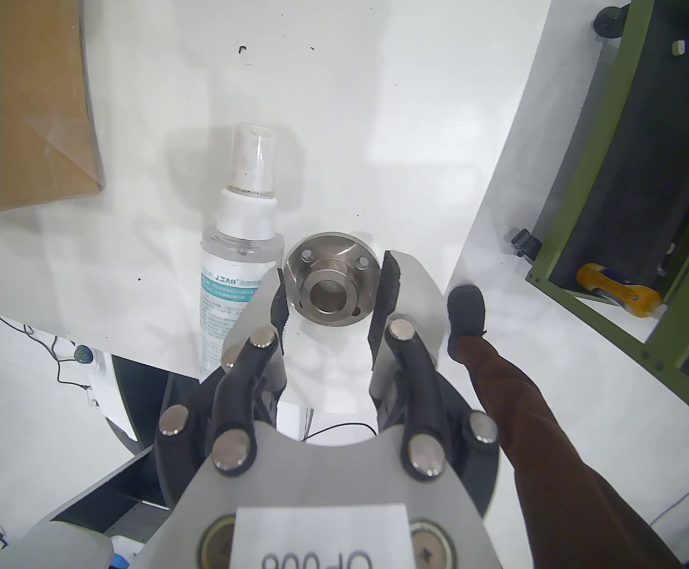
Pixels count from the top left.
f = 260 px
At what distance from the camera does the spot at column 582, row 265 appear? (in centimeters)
approx. 60.1 centimeters
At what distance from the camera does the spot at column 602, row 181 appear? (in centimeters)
approx. 52.9 centimeters
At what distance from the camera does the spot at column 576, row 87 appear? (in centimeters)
approx. 55.6 centimeters
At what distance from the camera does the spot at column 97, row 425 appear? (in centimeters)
approx. 114.9 centimeters
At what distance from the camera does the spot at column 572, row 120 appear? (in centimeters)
approx. 58.2 centimeters
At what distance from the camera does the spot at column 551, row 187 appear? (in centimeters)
approx. 63.9 centimeters
